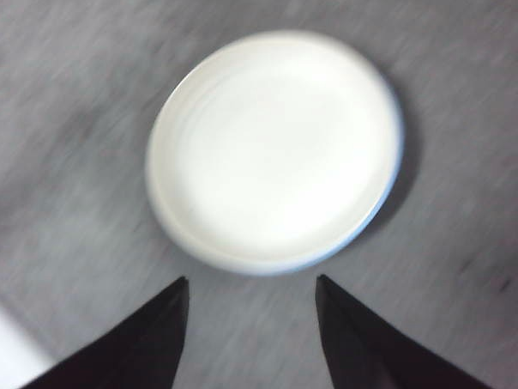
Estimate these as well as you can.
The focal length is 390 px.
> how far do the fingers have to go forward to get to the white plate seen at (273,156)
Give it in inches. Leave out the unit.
8.3
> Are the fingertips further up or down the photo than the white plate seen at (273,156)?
down
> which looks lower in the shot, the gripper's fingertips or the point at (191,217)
the gripper's fingertips
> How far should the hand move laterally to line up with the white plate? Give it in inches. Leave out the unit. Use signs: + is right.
0.7
